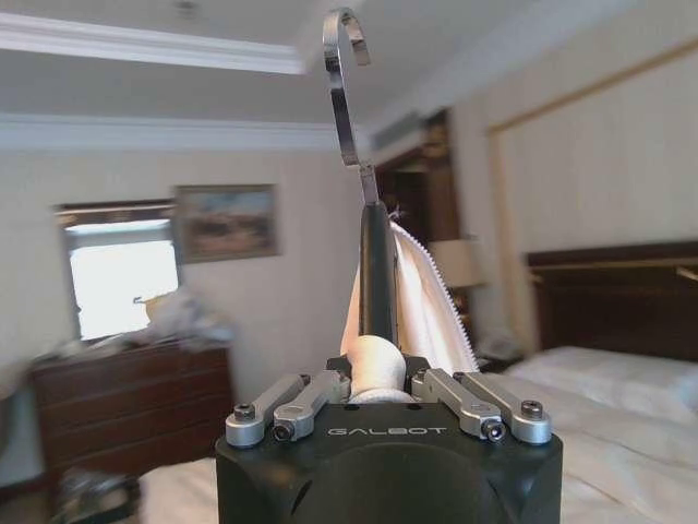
### Find how much deeper the spot at [77, 114] is than the spot at [623, 86] in this image.
96 cm

### In terms of distance to the camera, which is greater: the spot at [527, 331] or the spot at [572, 277]?
the spot at [527, 331]

### how far between the spot at [46, 444] and the spot at [527, 331]
293 cm

### which of the spot at [46, 444] and the spot at [382, 111] does the camera see from farther away
the spot at [382, 111]

### Could you estimate how far the spot at [41, 376] is from the camera?
247 cm

